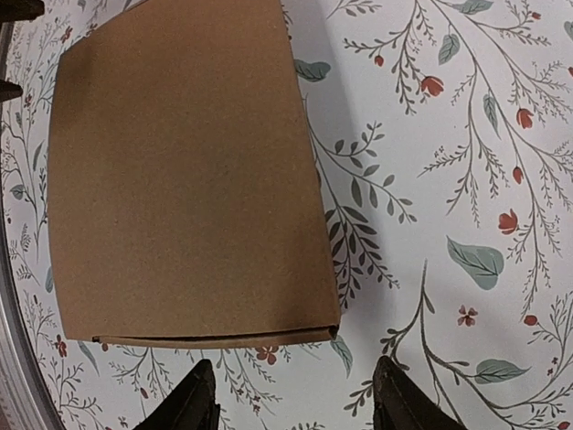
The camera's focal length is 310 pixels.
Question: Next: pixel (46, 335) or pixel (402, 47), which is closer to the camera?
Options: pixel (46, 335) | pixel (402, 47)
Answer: pixel (402, 47)

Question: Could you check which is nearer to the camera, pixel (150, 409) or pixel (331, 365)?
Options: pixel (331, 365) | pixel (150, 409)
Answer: pixel (331, 365)

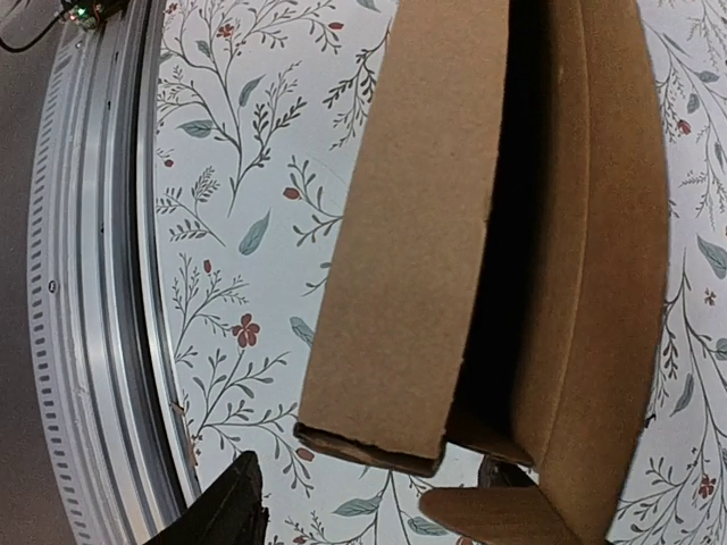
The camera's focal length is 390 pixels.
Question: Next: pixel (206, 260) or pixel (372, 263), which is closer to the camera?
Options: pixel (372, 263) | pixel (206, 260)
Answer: pixel (372, 263)

